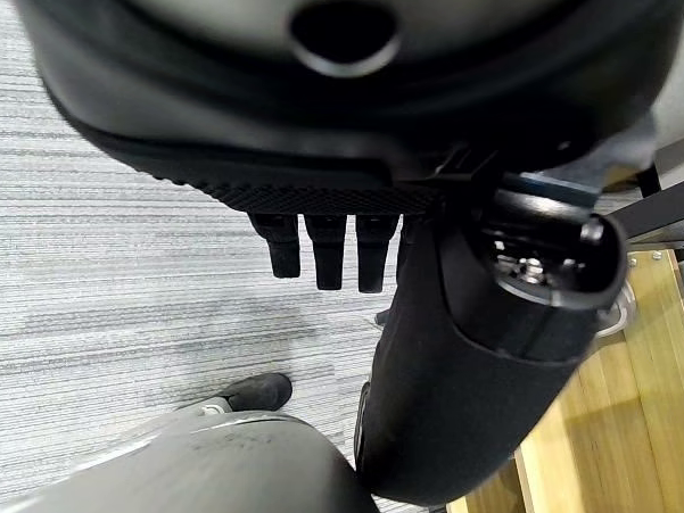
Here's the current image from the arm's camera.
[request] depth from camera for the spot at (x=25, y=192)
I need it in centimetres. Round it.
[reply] 54
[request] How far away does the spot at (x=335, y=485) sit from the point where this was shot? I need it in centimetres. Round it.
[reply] 8
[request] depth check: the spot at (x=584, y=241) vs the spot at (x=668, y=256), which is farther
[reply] spot at (x=668, y=256)
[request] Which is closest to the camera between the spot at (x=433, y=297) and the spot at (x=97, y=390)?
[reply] spot at (x=433, y=297)
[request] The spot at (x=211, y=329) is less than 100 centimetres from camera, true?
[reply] Yes.
